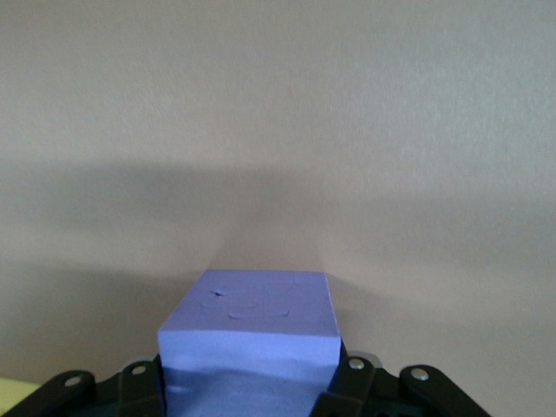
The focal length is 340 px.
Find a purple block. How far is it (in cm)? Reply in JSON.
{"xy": [249, 343], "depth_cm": 10.2}
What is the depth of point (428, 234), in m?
0.16
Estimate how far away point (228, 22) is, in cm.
14.5
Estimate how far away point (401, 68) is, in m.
0.14
